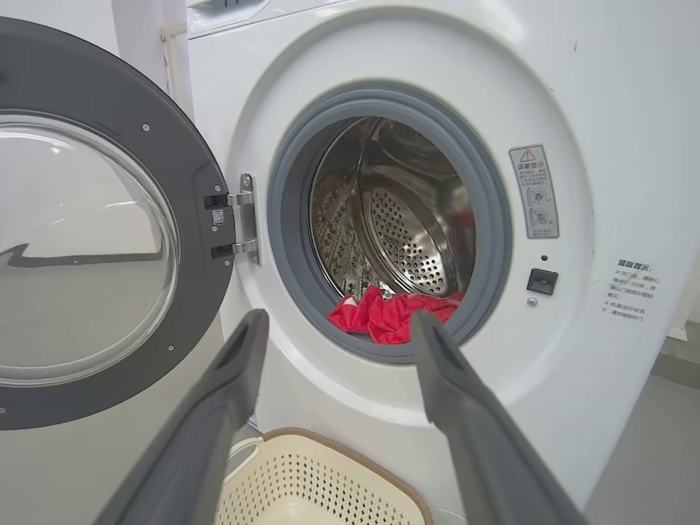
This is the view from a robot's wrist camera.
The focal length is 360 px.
Along the camera's viewing axis, the door at column 79, row 65 is 37 cm out.
From where the picture was taken, pixel column 446, row 301 is about 53 cm away.
Seen from the camera, pixel column 189, row 437 lies at a depth of 6 cm.
